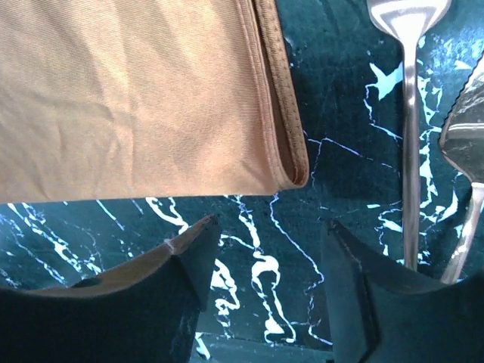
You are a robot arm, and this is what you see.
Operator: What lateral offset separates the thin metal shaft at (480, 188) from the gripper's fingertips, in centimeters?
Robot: 9.3 centimeters to the right.
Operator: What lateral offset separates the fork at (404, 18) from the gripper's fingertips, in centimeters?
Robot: 4.9 centimeters to the right.
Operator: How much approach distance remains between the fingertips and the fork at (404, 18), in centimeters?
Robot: 3.0 centimeters.
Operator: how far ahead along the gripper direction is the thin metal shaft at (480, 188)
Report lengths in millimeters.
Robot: 6 millimeters.
